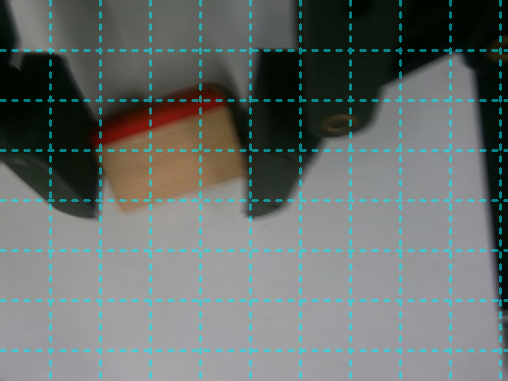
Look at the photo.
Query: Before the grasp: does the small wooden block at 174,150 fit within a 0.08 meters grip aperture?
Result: Yes
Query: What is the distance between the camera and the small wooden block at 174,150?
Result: 0.095 meters
